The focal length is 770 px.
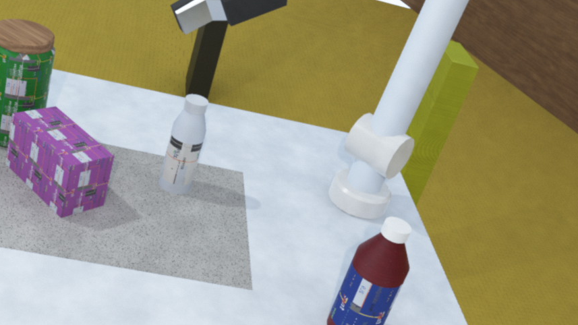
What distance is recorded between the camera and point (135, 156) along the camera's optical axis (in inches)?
42.54

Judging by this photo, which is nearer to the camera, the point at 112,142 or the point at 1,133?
the point at 1,133

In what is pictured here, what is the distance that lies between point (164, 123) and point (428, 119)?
1.14 meters

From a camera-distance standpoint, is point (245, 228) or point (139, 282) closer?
point (139, 282)

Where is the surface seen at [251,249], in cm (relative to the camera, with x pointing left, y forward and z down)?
(4.7, 97.3, 11.1)

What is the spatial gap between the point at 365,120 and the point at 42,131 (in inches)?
17.27

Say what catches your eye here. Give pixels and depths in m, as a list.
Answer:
- jar (15, 75): 0.947 m
- box (59, 160): 0.890 m
- bottle (372, 280): 0.826 m

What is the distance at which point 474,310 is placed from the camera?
2602mm

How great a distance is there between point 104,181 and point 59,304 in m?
0.19

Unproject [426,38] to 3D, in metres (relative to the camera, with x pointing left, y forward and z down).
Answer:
(-0.182, 1.016, -0.164)

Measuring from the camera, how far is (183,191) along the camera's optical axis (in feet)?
3.39

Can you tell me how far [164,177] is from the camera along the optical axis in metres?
1.02

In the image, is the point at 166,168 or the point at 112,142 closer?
the point at 166,168

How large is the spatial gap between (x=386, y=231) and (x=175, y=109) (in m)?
0.53

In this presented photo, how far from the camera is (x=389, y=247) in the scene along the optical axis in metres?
0.82

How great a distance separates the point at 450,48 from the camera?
2.16m

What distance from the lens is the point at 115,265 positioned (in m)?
0.87

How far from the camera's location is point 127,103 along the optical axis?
1.21 m
